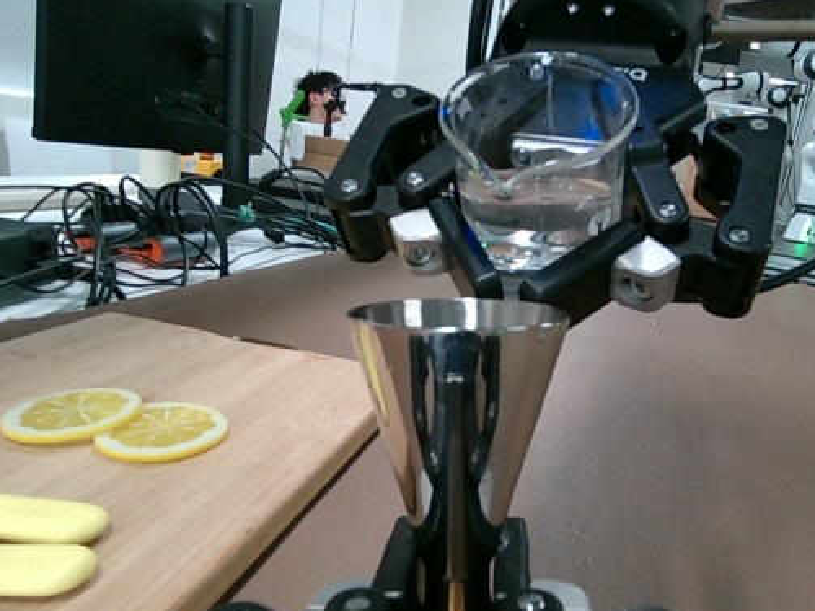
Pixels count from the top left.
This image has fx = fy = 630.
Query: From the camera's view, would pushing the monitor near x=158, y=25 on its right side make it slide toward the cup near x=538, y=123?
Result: no
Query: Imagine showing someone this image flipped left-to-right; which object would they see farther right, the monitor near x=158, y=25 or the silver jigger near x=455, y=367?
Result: the monitor
